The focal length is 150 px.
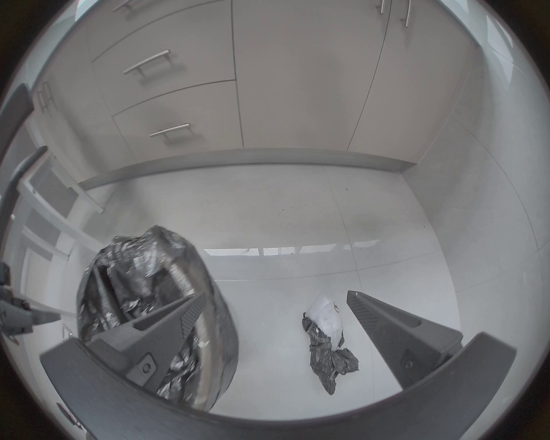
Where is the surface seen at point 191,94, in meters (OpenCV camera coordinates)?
(-0.236, -0.354, 0.307)

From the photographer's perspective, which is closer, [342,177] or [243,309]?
[243,309]

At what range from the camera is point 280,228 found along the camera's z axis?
449 mm

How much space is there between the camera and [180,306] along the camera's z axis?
2.52 inches

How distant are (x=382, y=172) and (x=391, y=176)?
5.2 cm

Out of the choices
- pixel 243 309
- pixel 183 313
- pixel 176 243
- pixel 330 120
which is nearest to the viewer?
pixel 183 313

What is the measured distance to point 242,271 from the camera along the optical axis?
1.238ft

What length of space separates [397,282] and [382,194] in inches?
14.51

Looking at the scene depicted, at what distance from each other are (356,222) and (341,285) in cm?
22.3

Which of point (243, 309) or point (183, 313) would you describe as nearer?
point (183, 313)

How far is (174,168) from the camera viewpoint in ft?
1.909

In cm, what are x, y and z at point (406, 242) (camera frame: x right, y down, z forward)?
(48.3, 8.2, 42.9)

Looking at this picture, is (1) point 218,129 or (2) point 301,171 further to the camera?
(2) point 301,171

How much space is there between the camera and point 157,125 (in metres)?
0.363

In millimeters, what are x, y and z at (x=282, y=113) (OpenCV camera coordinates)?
(25, -317, 386)

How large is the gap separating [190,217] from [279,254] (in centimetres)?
31.6

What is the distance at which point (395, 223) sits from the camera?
47.2cm

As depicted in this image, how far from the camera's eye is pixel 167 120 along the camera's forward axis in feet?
1.170

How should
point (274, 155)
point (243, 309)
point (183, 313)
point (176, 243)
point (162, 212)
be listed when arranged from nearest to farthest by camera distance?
point (183, 313), point (176, 243), point (243, 309), point (162, 212), point (274, 155)

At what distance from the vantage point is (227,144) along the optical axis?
0.460 m

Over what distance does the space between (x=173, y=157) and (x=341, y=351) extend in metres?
0.818

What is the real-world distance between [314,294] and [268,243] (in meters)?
0.185

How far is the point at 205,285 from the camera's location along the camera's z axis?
0.143m
